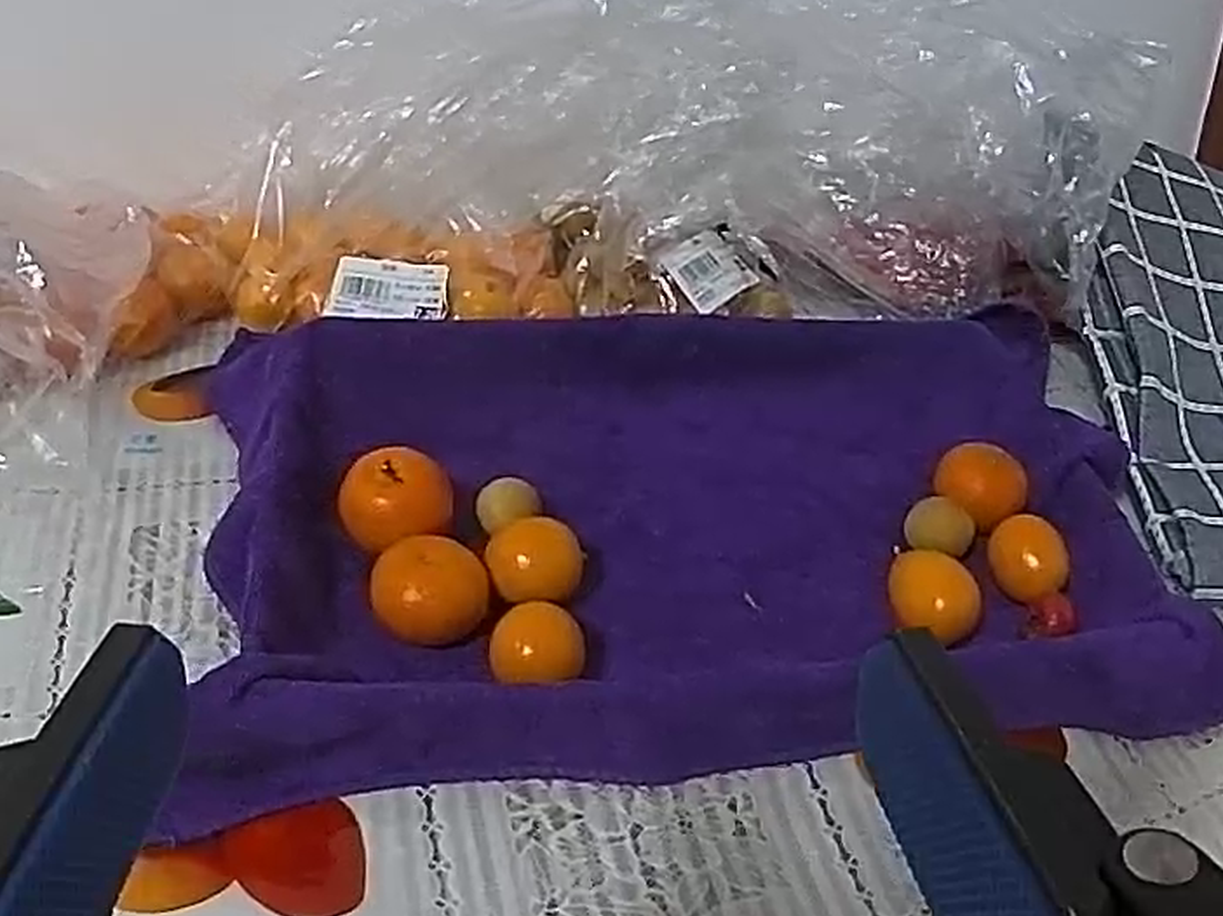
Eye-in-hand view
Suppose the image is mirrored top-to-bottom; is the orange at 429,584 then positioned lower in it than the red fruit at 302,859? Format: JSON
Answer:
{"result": "yes"}
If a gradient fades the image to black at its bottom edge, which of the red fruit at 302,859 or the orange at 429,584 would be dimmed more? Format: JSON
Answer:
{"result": "the red fruit"}
